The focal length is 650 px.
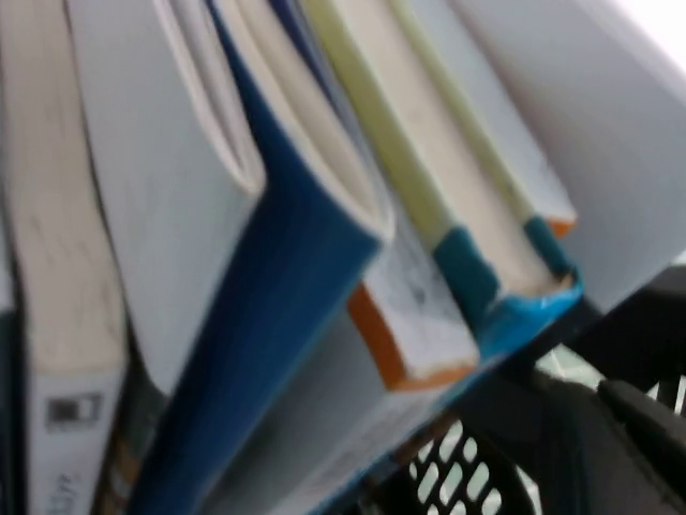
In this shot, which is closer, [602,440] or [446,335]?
[602,440]

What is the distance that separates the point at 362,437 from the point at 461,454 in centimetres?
22.7

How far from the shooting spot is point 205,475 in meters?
0.153

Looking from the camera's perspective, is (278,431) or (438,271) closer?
(438,271)

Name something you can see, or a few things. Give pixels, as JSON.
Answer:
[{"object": "mesh", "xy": [472, 472]}]

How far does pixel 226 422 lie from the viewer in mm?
135

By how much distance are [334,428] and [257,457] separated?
37mm

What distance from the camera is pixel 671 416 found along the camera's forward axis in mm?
99

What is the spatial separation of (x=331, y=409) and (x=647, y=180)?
0.082 meters

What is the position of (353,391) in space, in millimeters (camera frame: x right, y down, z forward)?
(2, 24, 125)

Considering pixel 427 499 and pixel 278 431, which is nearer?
pixel 278 431

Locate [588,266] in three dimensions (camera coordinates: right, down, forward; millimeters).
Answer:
(57, 1, 153)

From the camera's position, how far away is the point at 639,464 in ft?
0.282

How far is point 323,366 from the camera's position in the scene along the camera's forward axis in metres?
0.131

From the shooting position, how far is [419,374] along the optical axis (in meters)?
0.112

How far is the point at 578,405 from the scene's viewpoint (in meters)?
0.102

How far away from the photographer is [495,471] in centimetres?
32.7
